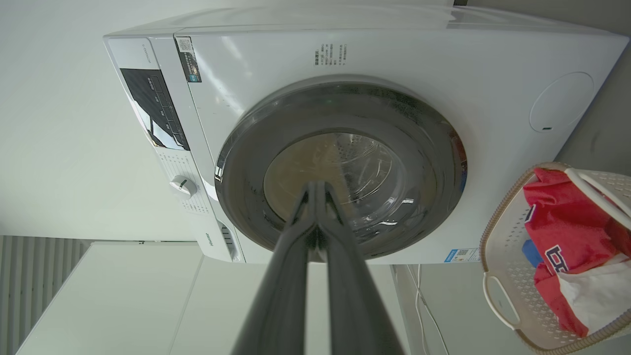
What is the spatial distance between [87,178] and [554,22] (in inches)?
75.48

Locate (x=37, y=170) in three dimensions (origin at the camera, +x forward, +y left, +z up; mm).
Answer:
(1274, 1511, 17)

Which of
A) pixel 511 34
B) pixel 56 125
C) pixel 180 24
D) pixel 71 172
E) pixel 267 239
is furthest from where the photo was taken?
pixel 71 172

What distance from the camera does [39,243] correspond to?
168.0 cm

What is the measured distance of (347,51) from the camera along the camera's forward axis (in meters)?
0.355

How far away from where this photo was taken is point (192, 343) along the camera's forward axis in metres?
1.094

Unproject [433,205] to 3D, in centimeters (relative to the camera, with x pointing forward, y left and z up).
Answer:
(49.6, -24.7, -6.4)

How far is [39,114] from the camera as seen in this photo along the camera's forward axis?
1.057 m

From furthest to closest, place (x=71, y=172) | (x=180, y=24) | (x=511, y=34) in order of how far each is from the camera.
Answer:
(x=71, y=172), (x=180, y=24), (x=511, y=34)

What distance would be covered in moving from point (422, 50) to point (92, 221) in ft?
6.696

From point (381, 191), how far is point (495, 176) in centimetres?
23.8

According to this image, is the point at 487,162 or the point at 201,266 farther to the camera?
the point at 201,266

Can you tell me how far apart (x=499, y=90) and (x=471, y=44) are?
3.97 inches

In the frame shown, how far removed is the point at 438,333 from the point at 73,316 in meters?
1.795

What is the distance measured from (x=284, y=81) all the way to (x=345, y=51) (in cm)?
10.2

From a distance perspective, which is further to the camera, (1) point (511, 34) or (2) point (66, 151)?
(2) point (66, 151)

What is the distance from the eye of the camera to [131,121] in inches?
41.93

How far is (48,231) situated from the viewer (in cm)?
161.9

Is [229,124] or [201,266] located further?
[201,266]

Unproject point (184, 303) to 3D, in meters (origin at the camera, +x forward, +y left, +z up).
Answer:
(1.258, 0.671, -0.677)

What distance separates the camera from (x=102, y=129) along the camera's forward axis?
1.113 m

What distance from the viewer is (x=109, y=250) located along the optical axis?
1.607 metres

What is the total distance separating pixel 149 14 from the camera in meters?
0.810
